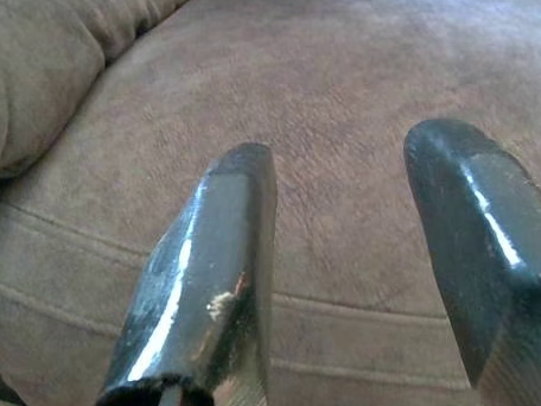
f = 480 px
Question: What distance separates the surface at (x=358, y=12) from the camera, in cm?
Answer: 34.8 centimeters

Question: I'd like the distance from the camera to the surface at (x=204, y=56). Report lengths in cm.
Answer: 30.5 centimeters

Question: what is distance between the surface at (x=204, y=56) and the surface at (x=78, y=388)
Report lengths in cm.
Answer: 20.8 centimeters

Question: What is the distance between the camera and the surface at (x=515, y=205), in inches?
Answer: 2.4 inches

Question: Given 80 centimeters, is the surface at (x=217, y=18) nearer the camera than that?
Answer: yes

